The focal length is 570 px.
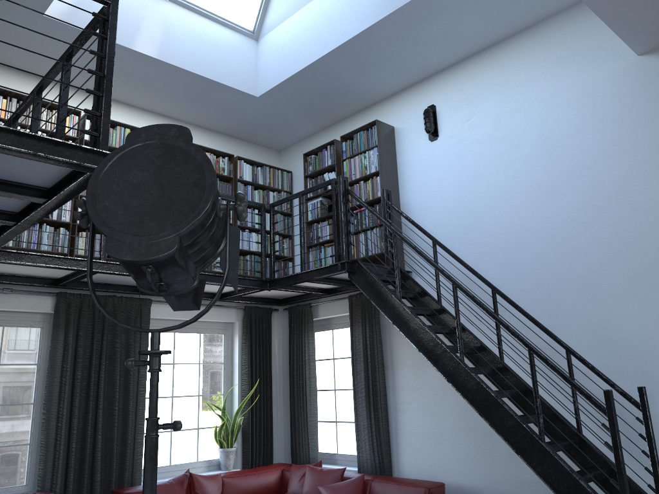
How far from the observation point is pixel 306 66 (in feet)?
18.7

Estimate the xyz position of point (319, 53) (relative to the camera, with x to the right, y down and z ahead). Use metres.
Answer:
(-0.10, -1.67, 5.58)

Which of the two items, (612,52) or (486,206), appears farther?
(486,206)

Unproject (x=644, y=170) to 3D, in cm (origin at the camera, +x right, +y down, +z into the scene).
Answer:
(237, -41, 429)

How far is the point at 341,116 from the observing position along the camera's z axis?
6.79 metres

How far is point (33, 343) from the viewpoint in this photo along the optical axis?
525 cm

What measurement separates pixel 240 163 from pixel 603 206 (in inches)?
160

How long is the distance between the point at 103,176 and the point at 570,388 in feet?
12.6

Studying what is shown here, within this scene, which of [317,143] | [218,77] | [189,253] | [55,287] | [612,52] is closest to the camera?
[189,253]

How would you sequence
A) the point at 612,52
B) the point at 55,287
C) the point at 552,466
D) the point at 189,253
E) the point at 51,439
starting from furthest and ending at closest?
the point at 55,287 > the point at 51,439 > the point at 612,52 > the point at 552,466 > the point at 189,253

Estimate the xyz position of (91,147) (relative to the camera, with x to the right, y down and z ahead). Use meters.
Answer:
(-1.07, -0.34, 2.56)

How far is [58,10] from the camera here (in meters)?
4.89

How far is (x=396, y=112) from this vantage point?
6260mm

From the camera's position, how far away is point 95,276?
17.3 feet

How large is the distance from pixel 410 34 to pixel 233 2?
2020 millimetres

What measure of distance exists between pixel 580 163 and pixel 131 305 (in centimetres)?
438

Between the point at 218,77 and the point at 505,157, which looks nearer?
the point at 505,157

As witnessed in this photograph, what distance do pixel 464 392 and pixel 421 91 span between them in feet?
10.6

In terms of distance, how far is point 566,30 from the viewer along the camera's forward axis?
4.94m

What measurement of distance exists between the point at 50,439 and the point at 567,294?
4545mm

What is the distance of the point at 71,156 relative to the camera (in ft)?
8.27

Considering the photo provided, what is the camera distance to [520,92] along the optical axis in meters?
5.17

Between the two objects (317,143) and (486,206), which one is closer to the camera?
(486,206)
